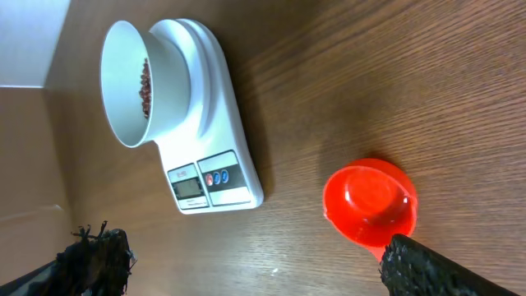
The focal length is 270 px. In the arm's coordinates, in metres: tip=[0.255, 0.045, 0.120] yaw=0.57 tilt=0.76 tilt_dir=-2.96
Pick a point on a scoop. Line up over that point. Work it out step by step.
Scoop: at (370, 192)
Going straight down, the gripper lands at: (373, 179)
Gap right in the picture ≈ -0.003 m
Gap up in the picture ≈ -0.010 m
Picture right, in the arm's axes = (cos(yaw), sin(yaw)) = (cos(0.57), sin(0.57)) = (0.842, 0.540)
Picture up, in the arm's axes = (-sin(yaw), cos(yaw)) = (-0.540, 0.842)
Move = gap right × picture right + gap up × picture up = -0.003 × (0.842, 0.540) + (-0.010) × (-0.540, 0.842) = (0.003, -0.010) m
Goal = tip + move = (0.255, 0.045) + (0.003, -0.010) = (0.258, 0.035) m
Distance to move = √(0.003² + (-0.010)²) = 0.010 m
Lined up to begin with (within 0.02 m)? 0.010 < 0.02, so yes
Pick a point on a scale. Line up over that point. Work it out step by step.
Scale: at (210, 173)
Going straight down, the gripper lands at: (373, 179)
Gap right in the picture ≈ -0.173 m
Gap up in the picture ≈ -0.027 m (measured in the arm's xy plane; from this camera angle, the point appears above the landing spot)
Picture right, in the arm's axes = (cos(yaw), sin(yaw)) = (cos(0.57), sin(0.57)) = (0.842, 0.540)
Picture up, in the arm's axes = (-sin(yaw), cos(yaw)) = (-0.540, 0.842)
Move = gap right × picture right + gap up × picture up = -0.173 × (0.842, 0.540) + (-0.027) × (-0.540, 0.842) = (-0.131, -0.116) m
Goal = tip + move = (0.255, 0.045) + (-0.131, -0.116) = (0.124, -0.071) m
Distance to move = √((-0.131)² + (-0.116)²) = 0.175 m
Lined up to begin with (within 0.02 m)? 0.175 ≥ 0.02, so no
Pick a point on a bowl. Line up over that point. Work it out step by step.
Bowl: at (132, 45)
Going straight down, the gripper lands at: (373, 179)
Gap right in the picture ≈ -0.243 m
Gap up in the picture ≈ 0.110 m
Picture right, in the arm's axes = (cos(yaw), sin(yaw)) = (cos(0.57), sin(0.57)) = (0.842, 0.540)
Picture up, in the arm's axes = (-sin(yaw), cos(yaw)) = (-0.540, 0.842)
Move = gap right × picture right + gap up × picture up = -0.243 × (0.842, 0.540) + 0.110 × (-0.540, 0.842) = (-0.264, -0.039) m
Goal = tip + move = (0.255, 0.045) + (-0.264, -0.039) = (-0.009, 0.006) m
Distance to move = √((-0.264)² + (-0.039)²) = 0.267 m
Lined up to begin with (within 0.02 m)? 0.267 ≥ 0.02, so no
